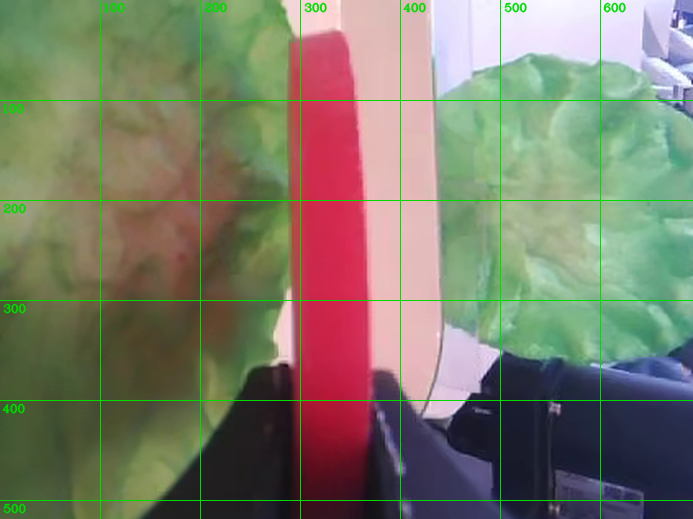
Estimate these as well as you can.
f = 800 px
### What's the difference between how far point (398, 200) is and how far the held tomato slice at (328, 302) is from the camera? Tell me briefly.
Just about 0.152 m.

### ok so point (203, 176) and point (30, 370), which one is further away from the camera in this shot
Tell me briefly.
Looks like point (203, 176).

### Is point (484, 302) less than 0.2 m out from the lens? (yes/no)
no

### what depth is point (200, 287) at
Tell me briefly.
Estimated at 0.156 m.

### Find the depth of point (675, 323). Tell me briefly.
That's 0.284 m.

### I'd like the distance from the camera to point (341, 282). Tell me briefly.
Approximately 0.096 m.

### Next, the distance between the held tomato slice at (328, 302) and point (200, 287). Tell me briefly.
Close to 0.066 m.

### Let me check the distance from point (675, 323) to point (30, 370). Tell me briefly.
Best guess: 0.228 m.

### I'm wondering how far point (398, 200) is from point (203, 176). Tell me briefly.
About 0.104 m.

